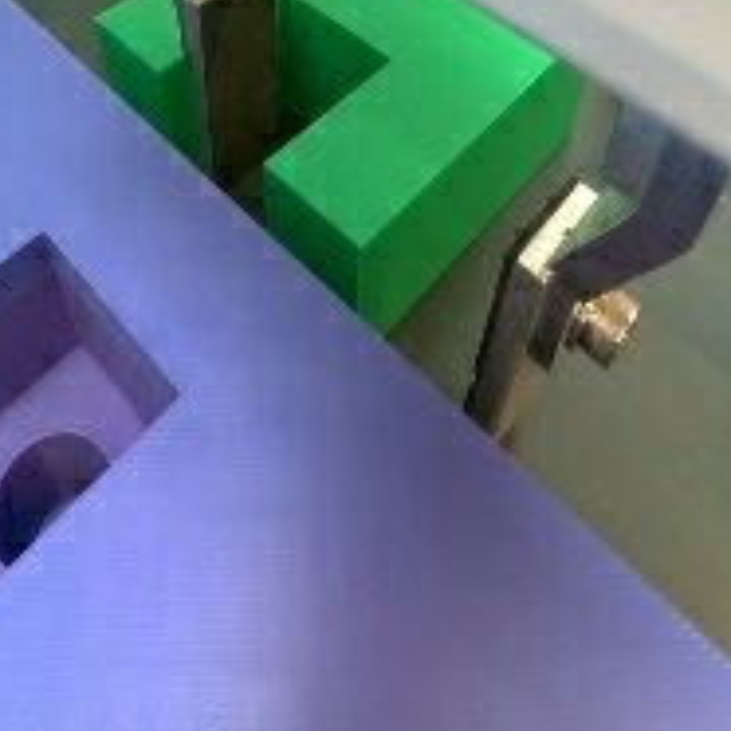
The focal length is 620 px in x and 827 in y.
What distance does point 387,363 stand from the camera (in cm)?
8.1

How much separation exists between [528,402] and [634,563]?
0.113 feet

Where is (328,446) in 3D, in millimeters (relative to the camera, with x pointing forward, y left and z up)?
(75, 5, -7)

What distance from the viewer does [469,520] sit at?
0.071 meters

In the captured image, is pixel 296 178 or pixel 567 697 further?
pixel 296 178

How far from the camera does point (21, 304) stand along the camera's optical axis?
93 millimetres

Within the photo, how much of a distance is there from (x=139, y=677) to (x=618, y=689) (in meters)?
0.049

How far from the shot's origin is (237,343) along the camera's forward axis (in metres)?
0.082

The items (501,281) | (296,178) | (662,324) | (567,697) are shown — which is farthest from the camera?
(662,324)

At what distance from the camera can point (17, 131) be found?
101mm

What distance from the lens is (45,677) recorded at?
6.0 cm

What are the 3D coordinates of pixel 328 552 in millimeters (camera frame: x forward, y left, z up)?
(68, 4, -16)

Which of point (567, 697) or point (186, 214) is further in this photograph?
point (186, 214)

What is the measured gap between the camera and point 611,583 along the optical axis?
0.069 m

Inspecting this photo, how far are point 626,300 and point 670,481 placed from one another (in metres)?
0.041

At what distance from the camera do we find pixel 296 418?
0.077 meters

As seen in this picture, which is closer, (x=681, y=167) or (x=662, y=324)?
(x=681, y=167)

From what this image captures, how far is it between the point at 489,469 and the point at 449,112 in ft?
0.307

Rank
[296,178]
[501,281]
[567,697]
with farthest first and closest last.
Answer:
[296,178], [501,281], [567,697]

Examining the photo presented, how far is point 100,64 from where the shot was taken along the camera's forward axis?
0.206 metres

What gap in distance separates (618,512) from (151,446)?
0.102 meters

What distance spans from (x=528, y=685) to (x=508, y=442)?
82mm

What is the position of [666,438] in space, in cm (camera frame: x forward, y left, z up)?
(14.5, -6.8, -1.3)
